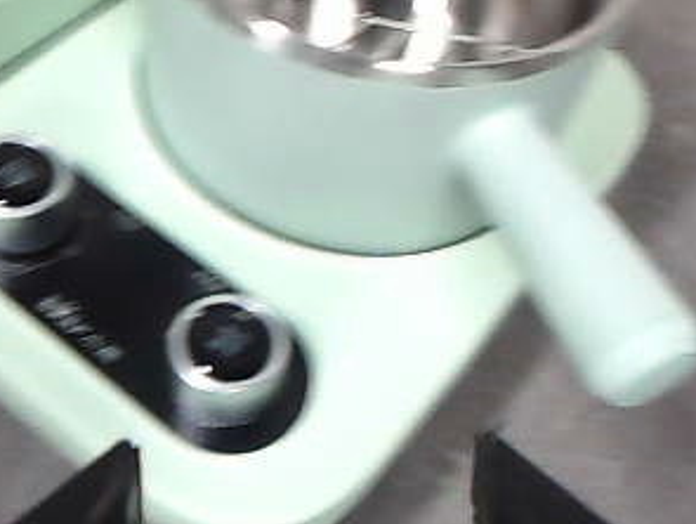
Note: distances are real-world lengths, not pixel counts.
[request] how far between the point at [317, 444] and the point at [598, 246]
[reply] about 9.7 centimeters
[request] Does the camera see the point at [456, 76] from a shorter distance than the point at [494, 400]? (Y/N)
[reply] Y
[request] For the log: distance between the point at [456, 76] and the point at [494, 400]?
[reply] about 14.8 centimeters
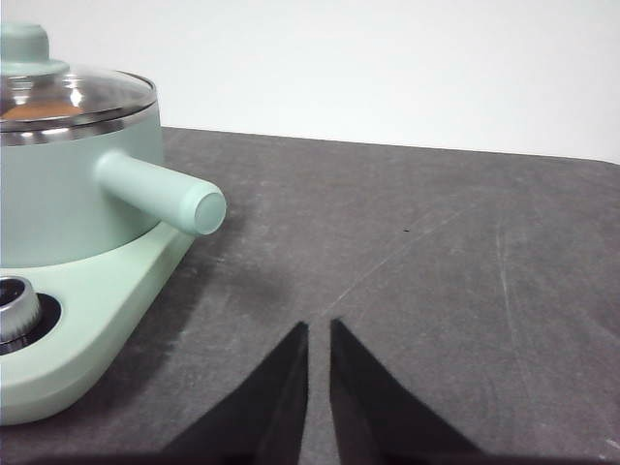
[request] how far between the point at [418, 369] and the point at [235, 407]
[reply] about 24.0 centimeters
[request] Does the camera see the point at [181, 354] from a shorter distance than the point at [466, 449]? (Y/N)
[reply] N
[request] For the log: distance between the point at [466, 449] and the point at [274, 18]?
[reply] about 68.3 centimeters
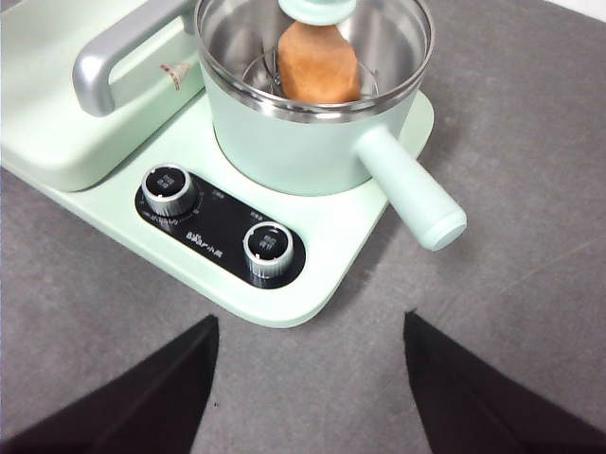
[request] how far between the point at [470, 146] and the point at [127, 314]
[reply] about 35.4 centimeters
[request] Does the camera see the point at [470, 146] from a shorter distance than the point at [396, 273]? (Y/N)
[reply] N
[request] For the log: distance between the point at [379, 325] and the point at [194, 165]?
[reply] about 19.1 centimeters
